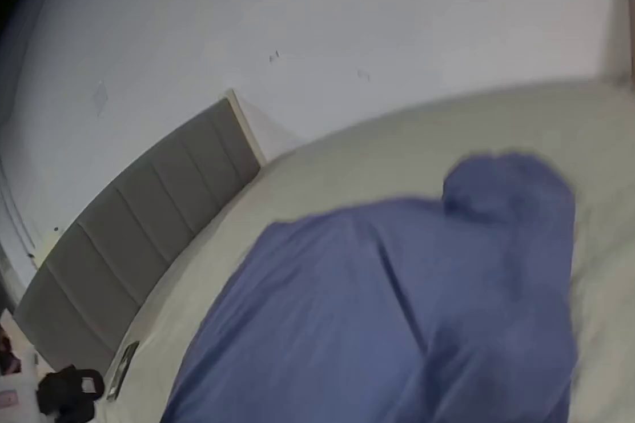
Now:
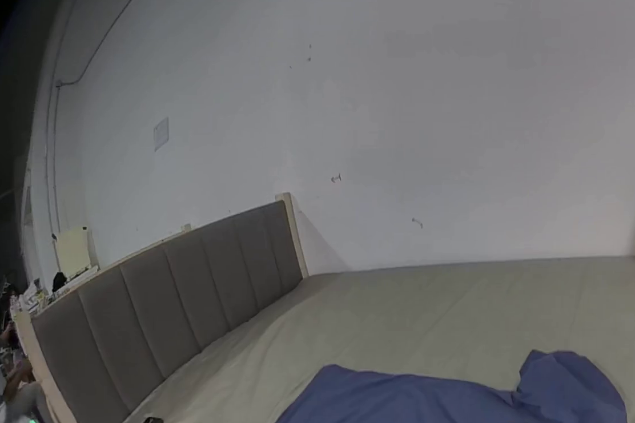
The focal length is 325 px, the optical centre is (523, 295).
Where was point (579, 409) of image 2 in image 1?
[514, 198]
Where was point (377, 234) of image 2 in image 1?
[324, 99]
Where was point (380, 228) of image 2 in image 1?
[326, 92]
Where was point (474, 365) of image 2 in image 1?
[409, 183]
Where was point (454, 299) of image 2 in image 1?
[401, 135]
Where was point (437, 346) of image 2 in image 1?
[376, 176]
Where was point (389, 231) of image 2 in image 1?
[336, 92]
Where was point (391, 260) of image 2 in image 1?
[344, 121]
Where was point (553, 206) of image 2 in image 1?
[506, 31]
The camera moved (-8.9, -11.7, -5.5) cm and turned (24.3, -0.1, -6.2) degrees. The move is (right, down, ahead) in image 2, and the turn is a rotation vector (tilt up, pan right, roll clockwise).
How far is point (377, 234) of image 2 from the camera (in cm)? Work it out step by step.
Match in image 1: (324, 99)
Lens distortion: too large to triangulate
Depth by eye ≈ 121.1 cm
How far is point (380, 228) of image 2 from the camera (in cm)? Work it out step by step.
Match in image 1: (326, 92)
Lens distortion: too large to triangulate
Depth by eye ≈ 120.1 cm
